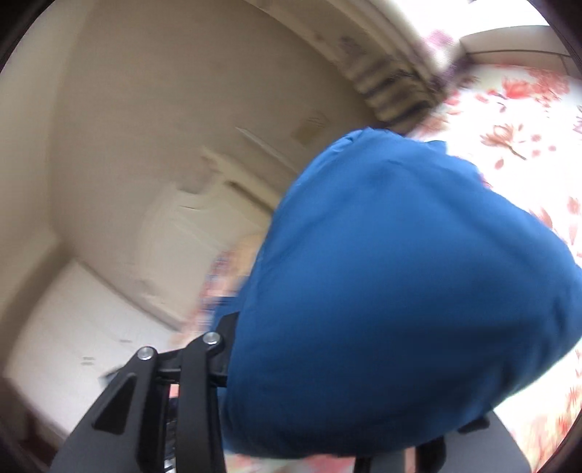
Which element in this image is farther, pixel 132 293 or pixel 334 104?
pixel 132 293

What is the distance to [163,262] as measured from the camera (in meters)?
1.452

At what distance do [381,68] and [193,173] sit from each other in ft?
3.376

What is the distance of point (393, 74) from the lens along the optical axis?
500mm

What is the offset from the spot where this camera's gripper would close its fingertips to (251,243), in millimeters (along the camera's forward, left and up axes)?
(1090, 213, 14)

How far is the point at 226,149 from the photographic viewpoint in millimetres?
1030

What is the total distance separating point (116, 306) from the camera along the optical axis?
174.4 centimetres

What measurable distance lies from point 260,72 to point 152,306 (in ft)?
6.953

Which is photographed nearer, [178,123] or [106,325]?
[178,123]

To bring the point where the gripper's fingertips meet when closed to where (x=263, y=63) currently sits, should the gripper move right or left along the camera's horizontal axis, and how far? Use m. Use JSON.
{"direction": "left", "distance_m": 0.126}

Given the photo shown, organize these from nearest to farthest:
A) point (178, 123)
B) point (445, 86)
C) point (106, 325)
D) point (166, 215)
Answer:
point (445, 86), point (178, 123), point (166, 215), point (106, 325)

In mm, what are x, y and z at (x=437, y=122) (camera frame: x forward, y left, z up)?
(233, -205, 163)

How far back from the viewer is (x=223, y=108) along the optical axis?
0.920 m

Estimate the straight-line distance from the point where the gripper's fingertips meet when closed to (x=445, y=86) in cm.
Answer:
41.8

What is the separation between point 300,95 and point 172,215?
3.256 feet

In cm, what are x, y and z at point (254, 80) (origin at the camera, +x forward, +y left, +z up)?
(83.7, 16.5, 72.9)

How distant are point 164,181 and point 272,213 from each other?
2.267 feet

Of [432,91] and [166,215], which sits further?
[166,215]

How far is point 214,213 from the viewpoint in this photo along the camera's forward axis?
1.191 meters

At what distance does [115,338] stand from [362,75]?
263.5 cm

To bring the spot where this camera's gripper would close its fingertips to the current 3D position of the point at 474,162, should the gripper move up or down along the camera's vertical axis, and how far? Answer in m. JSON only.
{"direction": "up", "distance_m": 0.106}

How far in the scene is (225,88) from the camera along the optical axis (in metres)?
0.864

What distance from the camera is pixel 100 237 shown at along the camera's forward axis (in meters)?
1.481

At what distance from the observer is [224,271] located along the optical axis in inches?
42.89

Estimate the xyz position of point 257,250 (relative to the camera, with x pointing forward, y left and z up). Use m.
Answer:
(1.107, 0.165, -0.053)

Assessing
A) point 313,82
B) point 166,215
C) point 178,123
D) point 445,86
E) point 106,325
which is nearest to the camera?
point 445,86

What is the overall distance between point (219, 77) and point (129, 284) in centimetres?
192.8
